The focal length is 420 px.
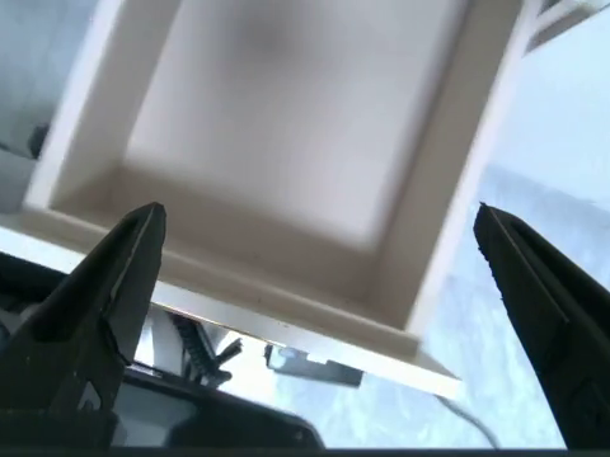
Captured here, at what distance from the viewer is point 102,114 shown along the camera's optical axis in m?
0.378

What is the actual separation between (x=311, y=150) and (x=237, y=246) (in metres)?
0.145

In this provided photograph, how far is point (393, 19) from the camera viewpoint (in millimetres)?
493

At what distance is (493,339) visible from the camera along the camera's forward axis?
2.978 ft

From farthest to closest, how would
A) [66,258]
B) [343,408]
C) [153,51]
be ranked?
[343,408] > [153,51] > [66,258]

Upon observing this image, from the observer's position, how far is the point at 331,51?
48.9 cm

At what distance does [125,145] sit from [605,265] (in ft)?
3.369

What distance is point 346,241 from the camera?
50.8cm

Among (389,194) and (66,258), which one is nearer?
(66,258)

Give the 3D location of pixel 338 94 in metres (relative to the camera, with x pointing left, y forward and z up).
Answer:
(-0.040, 0.495, 0.160)

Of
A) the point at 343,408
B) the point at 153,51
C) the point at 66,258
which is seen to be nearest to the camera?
the point at 66,258

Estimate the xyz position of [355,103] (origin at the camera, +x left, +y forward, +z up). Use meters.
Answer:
(-0.060, 0.499, 0.150)

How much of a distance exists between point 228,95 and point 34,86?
0.503 m

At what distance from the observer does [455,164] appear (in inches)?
15.41

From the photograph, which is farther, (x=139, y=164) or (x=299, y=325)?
(x=139, y=164)

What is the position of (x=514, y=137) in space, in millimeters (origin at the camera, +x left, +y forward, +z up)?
(-353, 708, 154)

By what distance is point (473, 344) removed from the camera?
90.3 centimetres

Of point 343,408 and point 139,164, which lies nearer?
point 139,164

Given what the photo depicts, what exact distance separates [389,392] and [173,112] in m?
0.716

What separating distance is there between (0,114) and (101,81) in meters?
0.552

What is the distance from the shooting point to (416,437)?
901 mm

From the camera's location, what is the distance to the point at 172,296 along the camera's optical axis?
30.0cm

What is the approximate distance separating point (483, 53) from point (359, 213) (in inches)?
8.40
